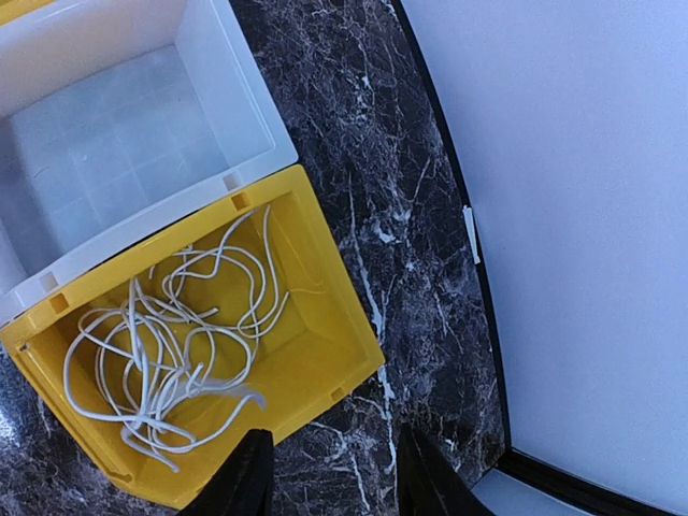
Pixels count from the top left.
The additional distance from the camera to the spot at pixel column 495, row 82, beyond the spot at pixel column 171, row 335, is 3 inches.
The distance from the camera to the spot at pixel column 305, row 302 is 9 inches.
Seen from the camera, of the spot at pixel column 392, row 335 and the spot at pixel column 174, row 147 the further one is the spot at pixel column 392, row 335.
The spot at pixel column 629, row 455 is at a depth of 12 inches.
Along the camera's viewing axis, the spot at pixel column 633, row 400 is 11 inches out.
